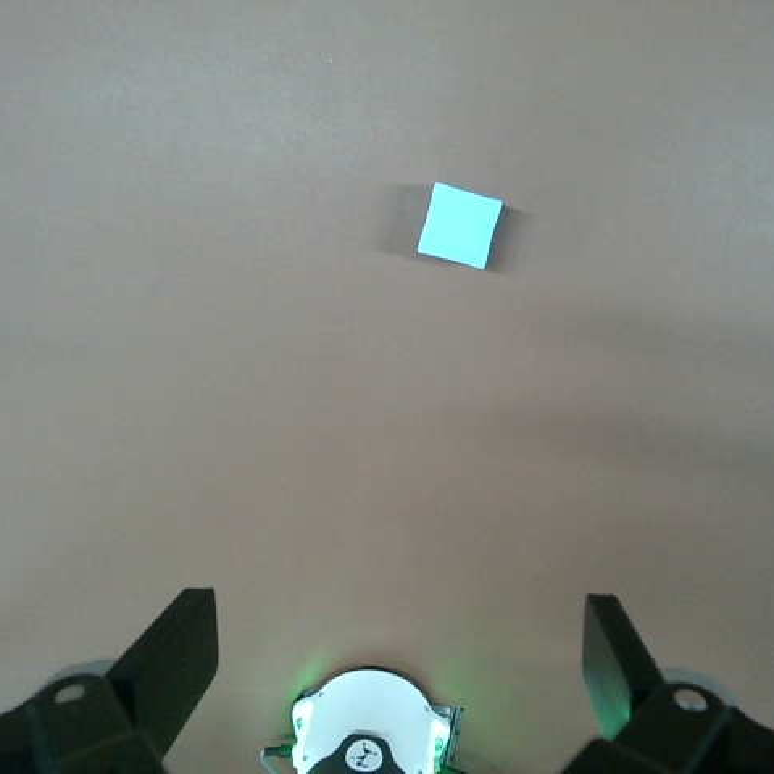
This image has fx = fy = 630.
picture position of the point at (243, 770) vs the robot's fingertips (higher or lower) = lower
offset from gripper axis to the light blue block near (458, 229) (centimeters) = right 2.5 / up 16.8
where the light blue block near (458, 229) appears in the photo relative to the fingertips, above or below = above
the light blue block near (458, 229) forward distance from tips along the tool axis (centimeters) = 37.9
